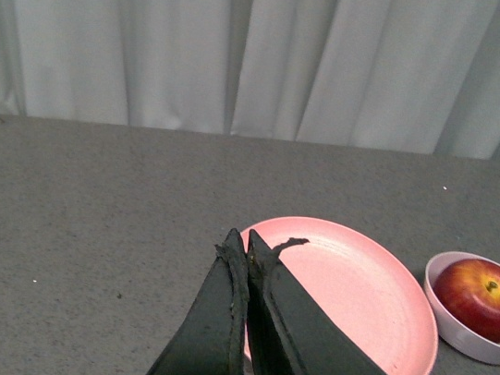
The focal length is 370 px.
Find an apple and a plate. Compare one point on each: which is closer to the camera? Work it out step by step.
Apple: pixel (466, 288), depth: about 36.1 cm
Plate: pixel (359, 284), depth: about 42.8 cm
Compare the depths: 36.1 < 42.8
Closer to the camera: apple
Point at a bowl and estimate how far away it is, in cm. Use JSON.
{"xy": [468, 342], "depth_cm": 35.6}
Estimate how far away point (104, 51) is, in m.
0.64
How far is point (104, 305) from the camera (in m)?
0.39
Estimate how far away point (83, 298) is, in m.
0.40
